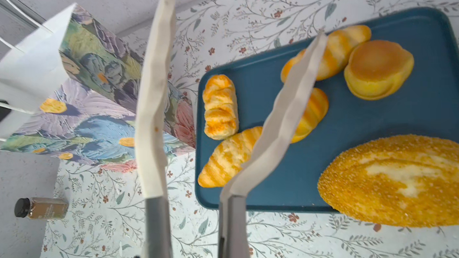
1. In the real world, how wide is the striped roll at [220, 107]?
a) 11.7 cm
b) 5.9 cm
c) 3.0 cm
b
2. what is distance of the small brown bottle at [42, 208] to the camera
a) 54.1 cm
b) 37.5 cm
a
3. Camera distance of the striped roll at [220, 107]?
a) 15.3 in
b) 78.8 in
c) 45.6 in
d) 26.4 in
a
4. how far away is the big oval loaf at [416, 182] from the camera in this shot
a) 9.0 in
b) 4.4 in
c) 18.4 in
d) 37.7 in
a
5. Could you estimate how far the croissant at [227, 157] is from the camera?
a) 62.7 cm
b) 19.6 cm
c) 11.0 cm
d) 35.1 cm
d
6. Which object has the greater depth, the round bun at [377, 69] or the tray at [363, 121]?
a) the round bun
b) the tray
b
